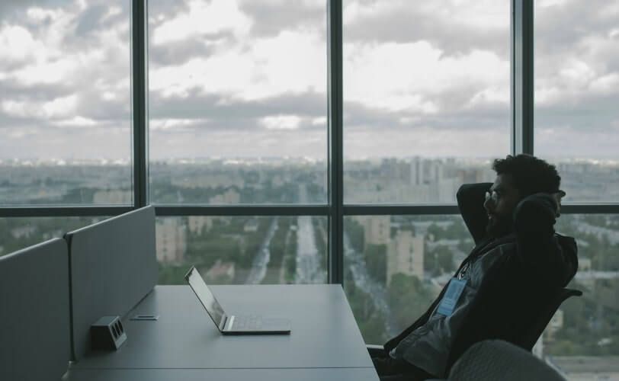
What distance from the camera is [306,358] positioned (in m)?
1.77

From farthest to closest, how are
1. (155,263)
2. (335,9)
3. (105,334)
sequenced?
1. (335,9)
2. (155,263)
3. (105,334)

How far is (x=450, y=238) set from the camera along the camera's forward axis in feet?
12.3

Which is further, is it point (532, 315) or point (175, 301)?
point (175, 301)

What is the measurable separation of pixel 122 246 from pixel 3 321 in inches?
37.4

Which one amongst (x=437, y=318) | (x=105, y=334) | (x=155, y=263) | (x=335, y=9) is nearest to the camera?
(x=105, y=334)

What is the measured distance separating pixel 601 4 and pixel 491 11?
730 mm

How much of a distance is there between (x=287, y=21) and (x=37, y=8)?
1589 millimetres

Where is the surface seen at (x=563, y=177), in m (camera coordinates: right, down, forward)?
(1.67, -0.09, 3.80)

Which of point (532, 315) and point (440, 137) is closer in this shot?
point (532, 315)

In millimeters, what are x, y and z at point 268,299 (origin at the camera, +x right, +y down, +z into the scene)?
(-176, 472, 2490)

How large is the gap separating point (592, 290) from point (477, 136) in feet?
4.13

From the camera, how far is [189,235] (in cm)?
369

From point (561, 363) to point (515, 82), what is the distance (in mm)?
1853

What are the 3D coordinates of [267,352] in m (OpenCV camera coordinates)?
(-0.13, 0.51, 1.83)

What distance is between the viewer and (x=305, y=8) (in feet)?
12.2

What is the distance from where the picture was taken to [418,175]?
375 cm

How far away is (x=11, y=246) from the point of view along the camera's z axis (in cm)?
365

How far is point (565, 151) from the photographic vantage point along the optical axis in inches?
150

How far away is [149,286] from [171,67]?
164 cm

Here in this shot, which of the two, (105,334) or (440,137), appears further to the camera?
(440,137)

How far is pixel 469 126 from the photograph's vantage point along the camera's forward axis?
379 centimetres

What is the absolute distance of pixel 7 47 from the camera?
3.68m
